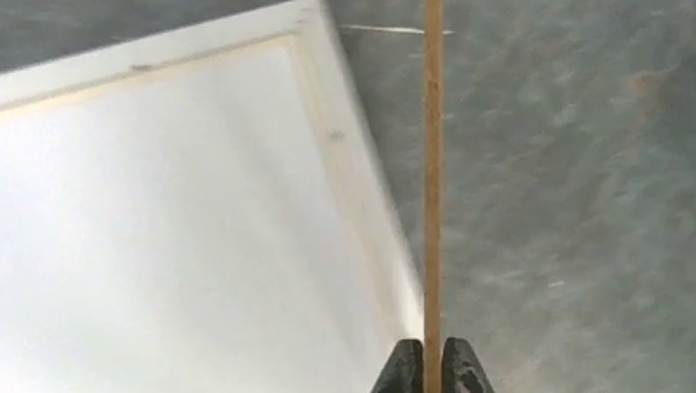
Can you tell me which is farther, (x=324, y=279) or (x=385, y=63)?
(x=385, y=63)

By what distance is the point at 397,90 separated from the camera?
494 mm

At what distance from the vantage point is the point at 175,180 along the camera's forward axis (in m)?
0.46

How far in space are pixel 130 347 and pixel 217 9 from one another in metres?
0.22

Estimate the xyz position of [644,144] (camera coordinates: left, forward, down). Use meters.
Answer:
(-0.203, 0.493, -0.036)

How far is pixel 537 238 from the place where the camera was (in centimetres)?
47.9

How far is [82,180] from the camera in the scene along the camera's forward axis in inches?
18.24

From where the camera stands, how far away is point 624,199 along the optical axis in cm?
48.5

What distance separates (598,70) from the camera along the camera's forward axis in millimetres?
502

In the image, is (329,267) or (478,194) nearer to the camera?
(329,267)

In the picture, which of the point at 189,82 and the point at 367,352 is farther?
the point at 189,82

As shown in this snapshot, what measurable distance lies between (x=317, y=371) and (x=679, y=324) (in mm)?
241

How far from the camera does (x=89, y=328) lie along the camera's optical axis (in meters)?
0.44

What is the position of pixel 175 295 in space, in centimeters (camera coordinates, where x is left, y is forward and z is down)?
(9.8, 44.8, 5.8)

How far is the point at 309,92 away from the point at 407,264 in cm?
12.2

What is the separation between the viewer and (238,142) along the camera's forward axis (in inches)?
18.46

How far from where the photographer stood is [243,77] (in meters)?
0.48

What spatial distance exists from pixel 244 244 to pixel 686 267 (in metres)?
0.29

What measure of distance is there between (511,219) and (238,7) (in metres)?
0.22

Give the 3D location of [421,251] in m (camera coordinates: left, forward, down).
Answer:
(-0.048, 0.476, 0.036)

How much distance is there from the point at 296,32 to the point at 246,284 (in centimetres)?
15.9
